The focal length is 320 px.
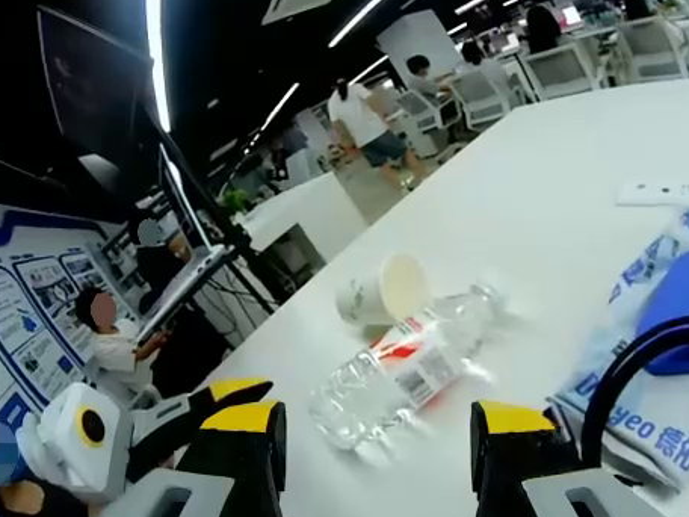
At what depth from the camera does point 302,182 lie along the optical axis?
277.2 centimetres

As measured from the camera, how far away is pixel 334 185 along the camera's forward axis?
2.11 metres

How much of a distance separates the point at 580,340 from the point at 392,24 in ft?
18.52

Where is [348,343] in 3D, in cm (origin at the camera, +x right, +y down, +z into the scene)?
(0.4, 9.7, 35.6)

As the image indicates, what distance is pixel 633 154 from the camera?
0.28 meters

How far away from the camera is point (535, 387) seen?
0.17 m

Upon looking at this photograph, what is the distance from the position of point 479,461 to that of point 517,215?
0.36 m

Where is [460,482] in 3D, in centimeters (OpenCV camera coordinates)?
(6.8, 13.9, 15.2)

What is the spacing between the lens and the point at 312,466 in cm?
23.0

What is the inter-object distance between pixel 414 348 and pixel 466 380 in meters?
0.06

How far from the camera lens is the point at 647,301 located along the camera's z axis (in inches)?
5.52

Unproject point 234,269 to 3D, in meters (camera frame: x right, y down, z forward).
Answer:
(-0.554, 0.056, 1.549)

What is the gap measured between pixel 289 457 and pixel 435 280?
9.75 inches

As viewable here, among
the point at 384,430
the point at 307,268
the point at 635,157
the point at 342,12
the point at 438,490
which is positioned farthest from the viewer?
the point at 342,12

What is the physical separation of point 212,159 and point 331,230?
3767 millimetres

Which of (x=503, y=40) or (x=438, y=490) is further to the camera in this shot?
(x=503, y=40)

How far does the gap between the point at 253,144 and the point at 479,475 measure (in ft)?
18.11

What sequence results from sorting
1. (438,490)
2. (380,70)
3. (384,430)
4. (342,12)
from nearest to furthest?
(438,490) → (384,430) → (342,12) → (380,70)

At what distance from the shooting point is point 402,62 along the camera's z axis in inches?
171.55

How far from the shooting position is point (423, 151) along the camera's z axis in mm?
3798

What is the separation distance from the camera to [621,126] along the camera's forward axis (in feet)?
1.18

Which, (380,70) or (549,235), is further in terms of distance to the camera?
(380,70)

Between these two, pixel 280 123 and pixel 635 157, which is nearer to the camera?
pixel 635 157
